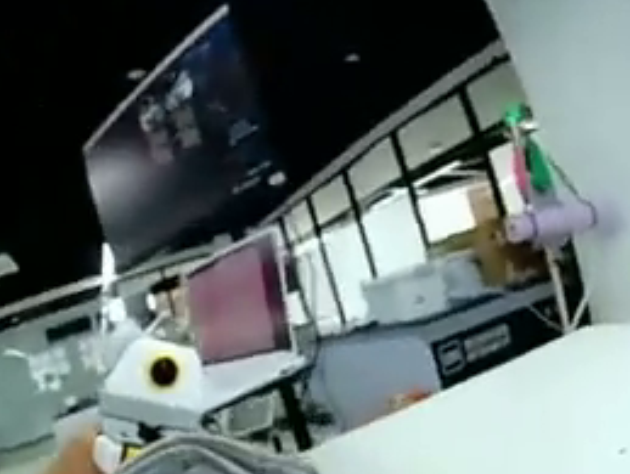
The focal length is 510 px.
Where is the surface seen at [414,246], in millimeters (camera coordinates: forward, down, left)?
(5138, 82, -998)

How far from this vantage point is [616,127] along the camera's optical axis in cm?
236.7

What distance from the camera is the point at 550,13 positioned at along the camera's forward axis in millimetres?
2543

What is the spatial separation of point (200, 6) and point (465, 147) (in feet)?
8.509

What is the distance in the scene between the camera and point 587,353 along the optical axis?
84.7 centimetres

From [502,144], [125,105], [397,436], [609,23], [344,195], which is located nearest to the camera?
[397,436]

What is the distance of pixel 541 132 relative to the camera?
8.954 ft

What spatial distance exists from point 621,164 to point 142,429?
272.7cm

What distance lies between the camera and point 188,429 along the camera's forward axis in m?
0.355

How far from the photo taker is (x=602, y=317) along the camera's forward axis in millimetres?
2521

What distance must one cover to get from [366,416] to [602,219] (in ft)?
5.722

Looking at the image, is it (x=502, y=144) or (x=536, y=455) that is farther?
(x=502, y=144)

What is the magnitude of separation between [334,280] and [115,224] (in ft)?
17.161

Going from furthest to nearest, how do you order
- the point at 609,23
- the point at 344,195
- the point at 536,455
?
the point at 344,195, the point at 609,23, the point at 536,455

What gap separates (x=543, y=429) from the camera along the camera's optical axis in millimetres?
547

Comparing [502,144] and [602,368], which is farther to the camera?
[502,144]

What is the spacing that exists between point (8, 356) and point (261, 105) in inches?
254.86

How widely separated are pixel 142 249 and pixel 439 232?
403.3cm

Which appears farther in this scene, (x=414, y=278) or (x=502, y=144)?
(x=502, y=144)

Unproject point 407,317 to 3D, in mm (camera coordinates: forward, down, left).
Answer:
(2411, 377, -442)

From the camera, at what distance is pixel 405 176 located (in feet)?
16.700

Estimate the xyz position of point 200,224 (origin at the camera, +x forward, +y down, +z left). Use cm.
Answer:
(95.4, -2.7, 21.2)

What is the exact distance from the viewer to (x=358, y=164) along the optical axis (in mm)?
5671
